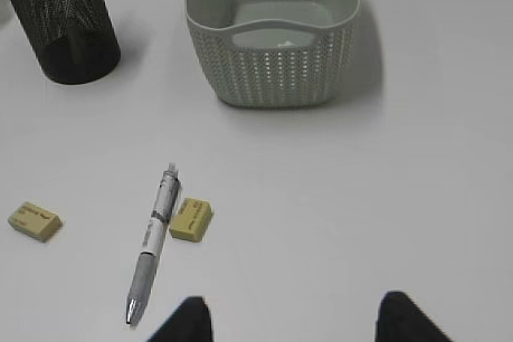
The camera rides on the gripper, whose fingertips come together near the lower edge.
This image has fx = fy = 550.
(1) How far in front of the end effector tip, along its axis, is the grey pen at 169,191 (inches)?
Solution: About 11.9 in.
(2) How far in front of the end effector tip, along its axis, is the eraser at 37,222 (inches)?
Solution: About 10.9 in.
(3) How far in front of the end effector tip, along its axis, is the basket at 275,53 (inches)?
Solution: About 14.0 in.
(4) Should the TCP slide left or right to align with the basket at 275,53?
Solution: Left.
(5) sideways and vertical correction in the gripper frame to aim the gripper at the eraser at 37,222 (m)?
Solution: Left 0.187 m / down 0.097 m.
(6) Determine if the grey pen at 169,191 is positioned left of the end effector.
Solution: Yes.
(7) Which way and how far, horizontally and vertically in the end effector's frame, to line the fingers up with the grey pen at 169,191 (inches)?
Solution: Left 3.7 in / down 3.2 in.
